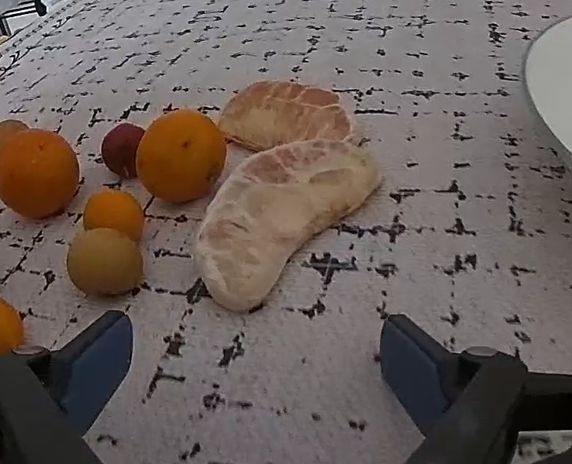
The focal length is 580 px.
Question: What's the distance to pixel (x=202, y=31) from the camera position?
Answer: 39.7 centimetres

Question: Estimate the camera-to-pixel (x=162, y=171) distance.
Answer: 22.9 centimetres

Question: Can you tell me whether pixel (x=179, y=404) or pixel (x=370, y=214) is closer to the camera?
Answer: pixel (x=179, y=404)

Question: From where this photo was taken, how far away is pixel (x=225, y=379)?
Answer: 17.4 centimetres

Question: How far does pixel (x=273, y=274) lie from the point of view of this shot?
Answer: 19.8 centimetres

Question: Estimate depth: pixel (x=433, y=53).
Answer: 31.1 centimetres

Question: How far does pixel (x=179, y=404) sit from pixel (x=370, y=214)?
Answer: 10.2 centimetres

